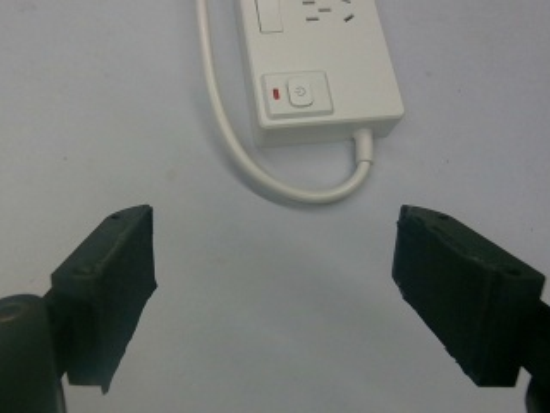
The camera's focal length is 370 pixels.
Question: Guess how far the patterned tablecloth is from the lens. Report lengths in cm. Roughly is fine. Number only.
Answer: Not in frame

Question: Pixel (160,277) and pixel (28,38): distance (cm)? Roughly is fine. Number only.
Answer: 18

Question: If I'm looking through this camera, how far away is pixel (430,162) (cm)? Roughly is fine. Number only.
Answer: 24

Question: Locate a power button and estimate the distance from the camera (cm).
Answer: (303,92), 21cm

